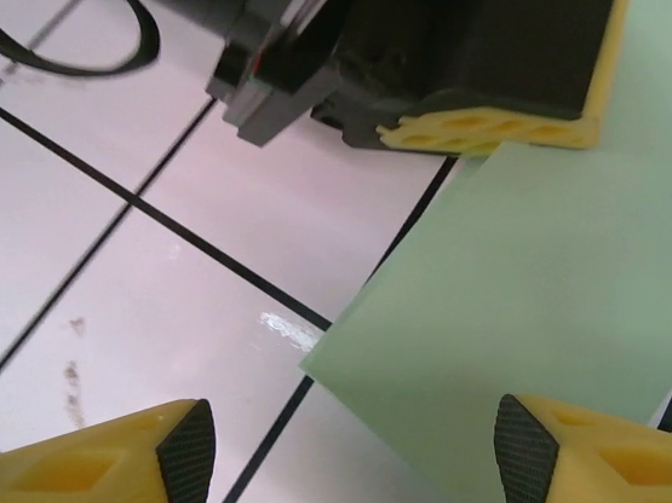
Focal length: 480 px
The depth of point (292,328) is 167 mm.
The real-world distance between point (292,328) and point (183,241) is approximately 56 mm.
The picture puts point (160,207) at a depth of 190 mm.
